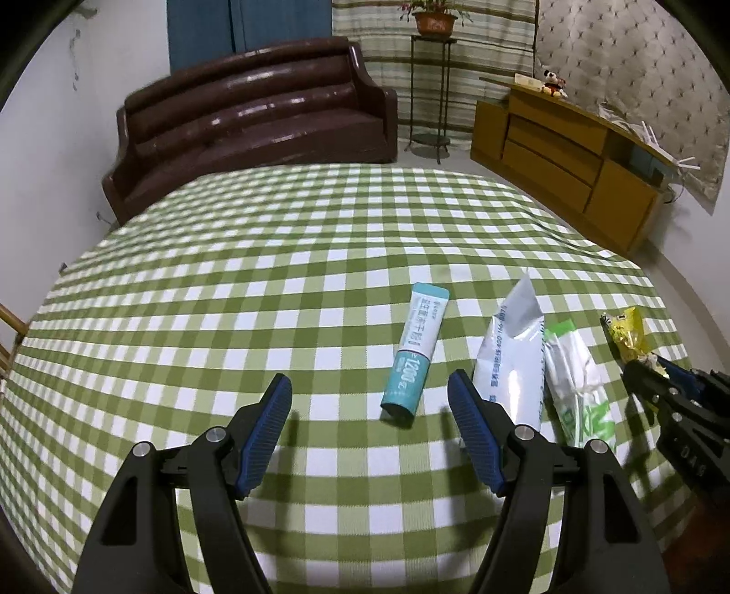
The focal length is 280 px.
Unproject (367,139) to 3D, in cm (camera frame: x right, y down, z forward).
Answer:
(-1.2, -105.2, 153.8)

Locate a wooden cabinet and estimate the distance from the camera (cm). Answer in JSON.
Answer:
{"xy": [565, 164], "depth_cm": 112.1}

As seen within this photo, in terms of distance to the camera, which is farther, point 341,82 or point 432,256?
point 341,82

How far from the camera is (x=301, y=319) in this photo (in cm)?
17.6

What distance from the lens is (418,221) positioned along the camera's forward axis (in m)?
0.268

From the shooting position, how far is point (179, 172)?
3.657 feet

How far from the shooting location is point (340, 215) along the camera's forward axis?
278mm

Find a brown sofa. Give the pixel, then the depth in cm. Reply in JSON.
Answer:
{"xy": [256, 119], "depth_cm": 144.8}

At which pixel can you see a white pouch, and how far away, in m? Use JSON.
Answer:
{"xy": [511, 356], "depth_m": 0.129}

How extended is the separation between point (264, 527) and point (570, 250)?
1.059 ft

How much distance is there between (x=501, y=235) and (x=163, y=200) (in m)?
0.518

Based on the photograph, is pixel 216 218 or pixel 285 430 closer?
pixel 285 430

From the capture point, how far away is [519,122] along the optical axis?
49.59 inches

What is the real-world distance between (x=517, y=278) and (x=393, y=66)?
2.274m

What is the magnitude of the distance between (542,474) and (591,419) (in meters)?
0.078

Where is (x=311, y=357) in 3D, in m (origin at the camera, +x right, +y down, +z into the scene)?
(-0.033, 0.029, 0.158)

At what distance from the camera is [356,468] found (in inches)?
4.63

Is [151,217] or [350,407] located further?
[151,217]

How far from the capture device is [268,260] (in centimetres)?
21.5

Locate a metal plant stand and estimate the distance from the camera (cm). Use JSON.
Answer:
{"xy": [431, 91], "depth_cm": 156.8}

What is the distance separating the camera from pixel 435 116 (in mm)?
1712

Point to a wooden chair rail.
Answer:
(12,318)
